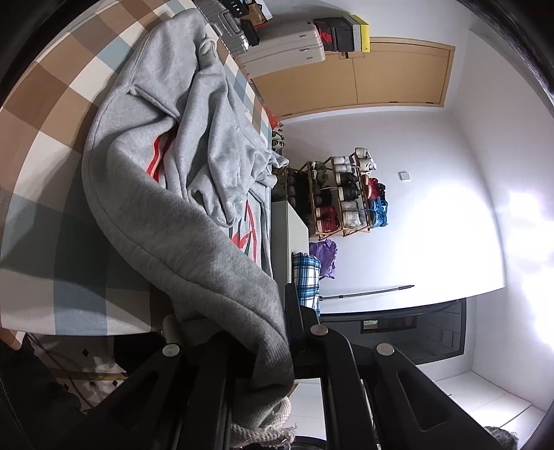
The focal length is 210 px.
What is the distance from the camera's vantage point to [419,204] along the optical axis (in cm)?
148.6

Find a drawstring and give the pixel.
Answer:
(262,428)

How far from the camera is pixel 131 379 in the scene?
4.9 cm

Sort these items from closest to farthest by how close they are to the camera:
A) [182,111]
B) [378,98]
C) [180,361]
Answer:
1. [180,361]
2. [182,111]
3. [378,98]

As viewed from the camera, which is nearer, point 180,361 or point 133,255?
point 180,361

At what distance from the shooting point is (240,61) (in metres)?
1.06

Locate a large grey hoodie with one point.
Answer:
[180, 193]

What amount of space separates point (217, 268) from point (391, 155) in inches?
83.91

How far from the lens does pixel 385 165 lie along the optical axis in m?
1.71

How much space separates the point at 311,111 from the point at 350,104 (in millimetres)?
467

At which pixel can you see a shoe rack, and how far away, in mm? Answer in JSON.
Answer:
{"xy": [342, 197], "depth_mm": 1528}

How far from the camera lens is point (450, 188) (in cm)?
140.0

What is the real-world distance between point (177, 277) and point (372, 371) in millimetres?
91

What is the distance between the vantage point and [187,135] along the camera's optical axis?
0.23 metres

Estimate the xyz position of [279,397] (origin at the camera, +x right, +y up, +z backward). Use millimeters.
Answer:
(2, -64, -67)

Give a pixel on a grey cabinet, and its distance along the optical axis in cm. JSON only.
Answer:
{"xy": [291, 242], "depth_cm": 61.7}

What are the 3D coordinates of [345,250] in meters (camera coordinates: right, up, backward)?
(0.548, -0.113, -1.609)

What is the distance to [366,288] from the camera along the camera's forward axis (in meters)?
1.46

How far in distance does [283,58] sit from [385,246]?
1.57m

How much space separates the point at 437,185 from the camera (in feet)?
4.80
